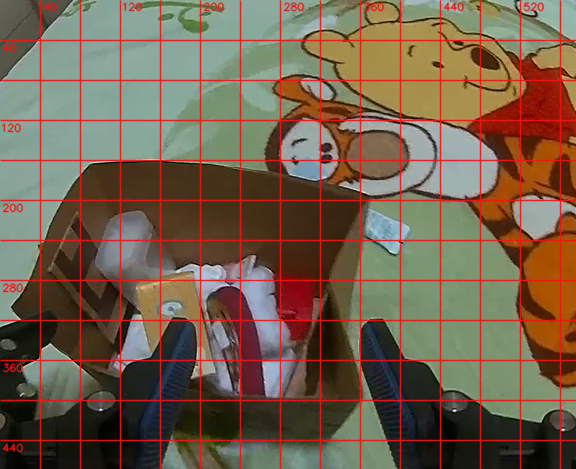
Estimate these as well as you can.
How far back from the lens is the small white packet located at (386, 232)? Approx. 39.6cm
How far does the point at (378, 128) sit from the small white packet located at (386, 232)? Approx. 14.7cm
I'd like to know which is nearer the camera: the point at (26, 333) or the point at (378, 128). The point at (26, 333)
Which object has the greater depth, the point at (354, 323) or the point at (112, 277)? The point at (354, 323)
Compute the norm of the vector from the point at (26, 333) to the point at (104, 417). Approx. 9.1cm
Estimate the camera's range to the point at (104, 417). Approx. 7.7cm
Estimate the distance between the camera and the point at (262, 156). Approx. 45.3cm
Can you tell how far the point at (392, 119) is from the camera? Approx. 46.9cm
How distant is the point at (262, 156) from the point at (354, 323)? Approx. 22.1cm
